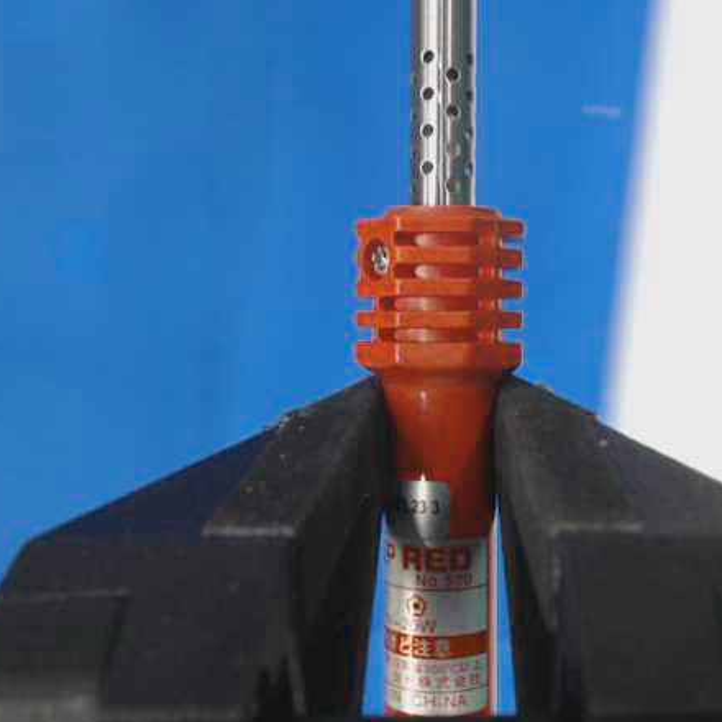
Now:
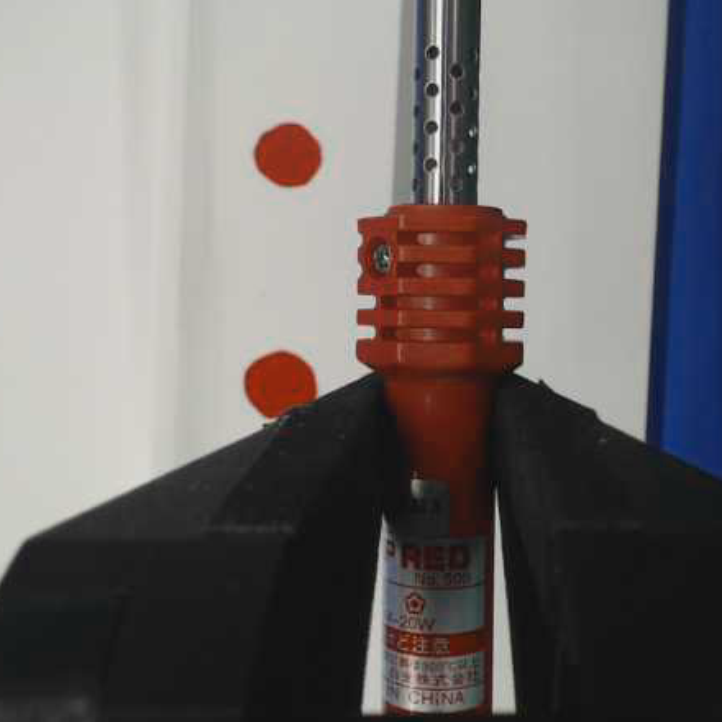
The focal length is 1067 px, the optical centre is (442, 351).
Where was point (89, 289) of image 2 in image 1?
out of view
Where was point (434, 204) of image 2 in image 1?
moved
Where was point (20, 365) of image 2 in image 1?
out of view
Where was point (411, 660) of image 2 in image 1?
moved
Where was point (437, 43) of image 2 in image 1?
moved
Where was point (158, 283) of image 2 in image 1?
out of view
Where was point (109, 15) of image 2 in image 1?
out of view
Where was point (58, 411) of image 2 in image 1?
out of view
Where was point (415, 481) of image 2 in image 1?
moved
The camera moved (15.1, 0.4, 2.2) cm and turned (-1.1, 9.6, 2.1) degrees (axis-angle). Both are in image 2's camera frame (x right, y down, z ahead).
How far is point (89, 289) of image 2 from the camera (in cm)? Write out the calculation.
In image 1: out of view, so can't triangulate
Depth ≈ 30.2 cm
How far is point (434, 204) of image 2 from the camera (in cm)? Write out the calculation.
In image 1: it moved, so can't triangulate
Depth ≈ 14.8 cm
